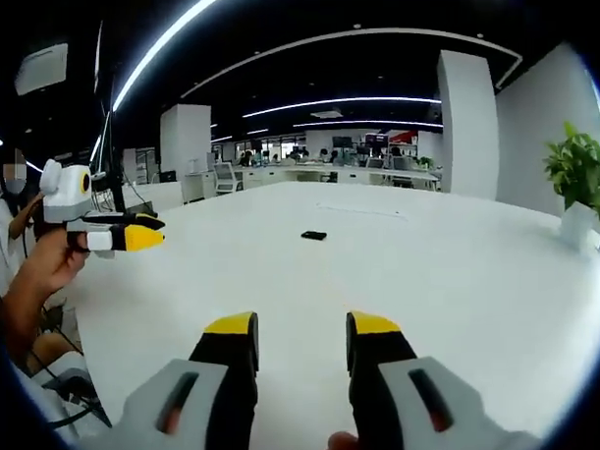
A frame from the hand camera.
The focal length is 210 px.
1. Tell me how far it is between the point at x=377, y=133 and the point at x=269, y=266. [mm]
approx 5690 mm
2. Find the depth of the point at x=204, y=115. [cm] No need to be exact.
Maybe 429 cm.
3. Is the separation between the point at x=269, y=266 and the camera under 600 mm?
yes
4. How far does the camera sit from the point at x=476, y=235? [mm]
Roughly 384 mm from the viewpoint.
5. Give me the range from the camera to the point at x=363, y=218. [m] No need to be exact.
0.52 m, roughly.
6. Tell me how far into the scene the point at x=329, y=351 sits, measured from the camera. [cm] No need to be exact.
The camera is 14 cm from the point at x=329, y=351.
